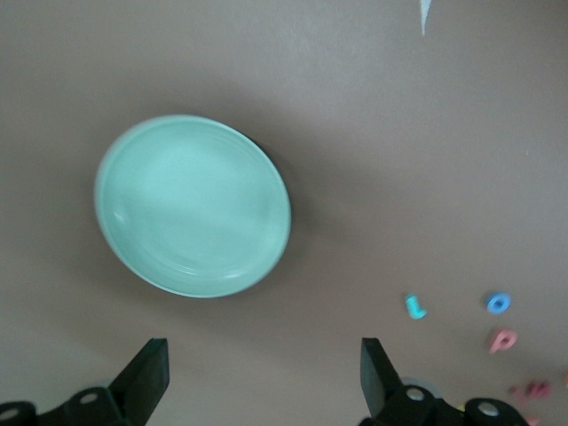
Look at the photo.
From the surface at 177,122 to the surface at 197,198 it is 8.4 centimetres.
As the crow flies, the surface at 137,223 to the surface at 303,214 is 18.5 centimetres.
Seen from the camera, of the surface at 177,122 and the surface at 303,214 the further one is the surface at 303,214.
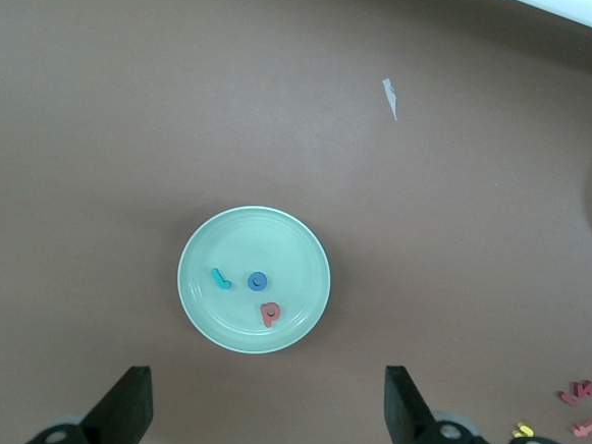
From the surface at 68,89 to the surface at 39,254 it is 22.2 centimetres.
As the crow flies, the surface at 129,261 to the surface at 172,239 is 6.6 centimetres.
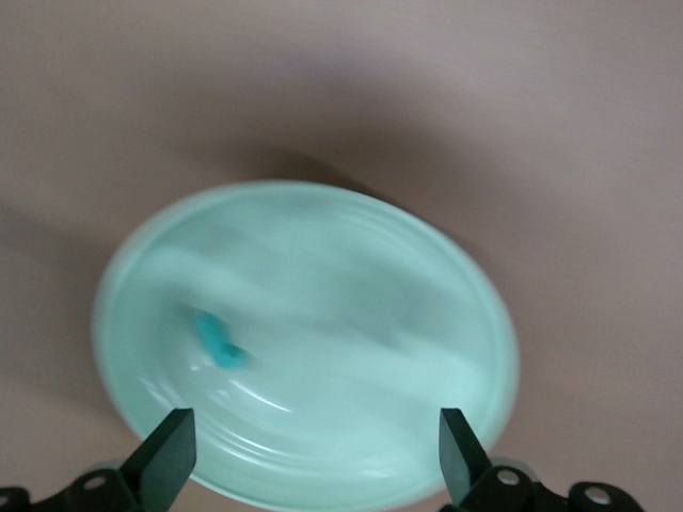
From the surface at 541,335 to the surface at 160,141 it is 20.6 centimetres.
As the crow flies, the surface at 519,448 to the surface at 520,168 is 16.9 centimetres.
